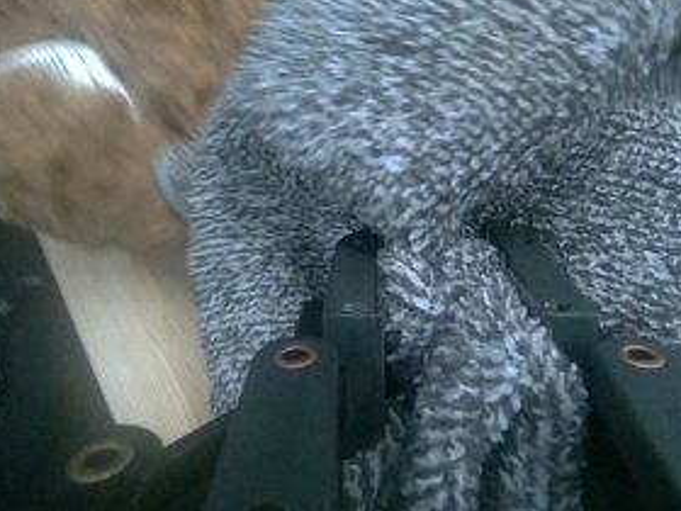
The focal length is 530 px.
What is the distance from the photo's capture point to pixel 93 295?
21.4 cm

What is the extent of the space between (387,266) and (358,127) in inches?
0.98

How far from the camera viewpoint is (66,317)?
0.220 metres

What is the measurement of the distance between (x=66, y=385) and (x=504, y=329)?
18.6 centimetres

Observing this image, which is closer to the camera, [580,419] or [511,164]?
[580,419]

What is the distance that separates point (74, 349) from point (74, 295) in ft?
0.067

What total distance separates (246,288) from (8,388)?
0.157 m

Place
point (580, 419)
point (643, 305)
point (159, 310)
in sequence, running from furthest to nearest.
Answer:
point (159, 310), point (643, 305), point (580, 419)

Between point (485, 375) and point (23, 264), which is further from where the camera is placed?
point (23, 264)

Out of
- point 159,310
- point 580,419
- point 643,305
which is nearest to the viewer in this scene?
point 580,419

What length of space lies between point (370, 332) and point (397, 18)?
5.9 centimetres

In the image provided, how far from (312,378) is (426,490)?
21 mm

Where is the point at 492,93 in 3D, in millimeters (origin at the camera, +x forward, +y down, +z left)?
(88, -28, -26)

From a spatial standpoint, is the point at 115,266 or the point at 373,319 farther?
the point at 115,266

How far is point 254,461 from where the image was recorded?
55 mm

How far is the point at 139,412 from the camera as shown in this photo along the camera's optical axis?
0.196 m

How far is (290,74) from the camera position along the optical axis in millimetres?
102

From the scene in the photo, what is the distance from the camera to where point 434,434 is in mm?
69

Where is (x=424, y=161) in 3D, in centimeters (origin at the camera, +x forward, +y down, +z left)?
(8.7, -1.6, -1.4)

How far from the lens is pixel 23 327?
21.9cm

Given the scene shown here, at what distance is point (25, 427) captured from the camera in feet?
0.665

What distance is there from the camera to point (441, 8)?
0.094 metres

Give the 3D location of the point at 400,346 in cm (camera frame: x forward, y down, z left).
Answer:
(8.0, 1.4, -0.9)
